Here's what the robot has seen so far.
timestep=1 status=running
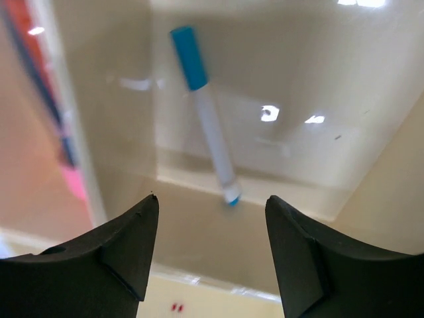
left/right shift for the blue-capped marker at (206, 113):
left 0.3cm
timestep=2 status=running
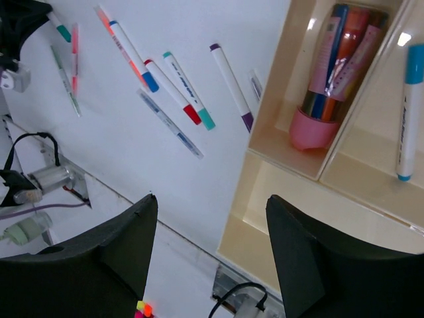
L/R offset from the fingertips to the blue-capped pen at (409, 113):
right 17.6cm
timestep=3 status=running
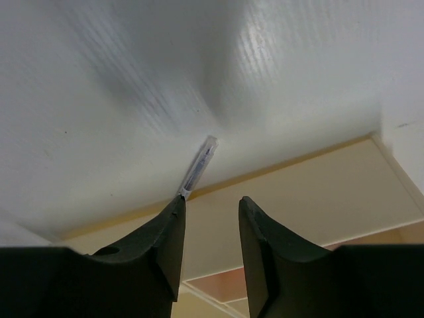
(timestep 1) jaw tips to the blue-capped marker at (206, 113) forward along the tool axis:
4.6cm
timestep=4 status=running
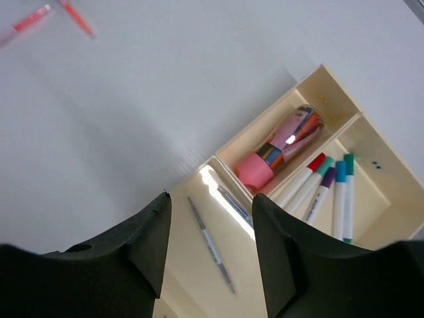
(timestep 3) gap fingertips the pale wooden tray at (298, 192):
7.7cm
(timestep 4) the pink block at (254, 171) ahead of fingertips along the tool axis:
11.1cm
